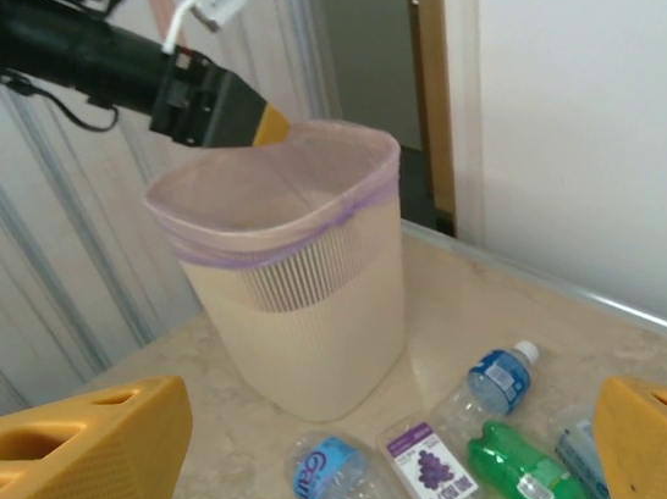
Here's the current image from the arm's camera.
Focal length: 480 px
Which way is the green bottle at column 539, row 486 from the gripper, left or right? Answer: right
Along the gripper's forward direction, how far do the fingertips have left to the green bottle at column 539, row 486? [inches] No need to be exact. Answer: 9 in
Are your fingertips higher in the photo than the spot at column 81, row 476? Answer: yes
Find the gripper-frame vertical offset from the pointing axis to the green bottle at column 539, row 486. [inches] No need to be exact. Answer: down 13 in
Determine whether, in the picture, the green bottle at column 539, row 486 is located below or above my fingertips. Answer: below
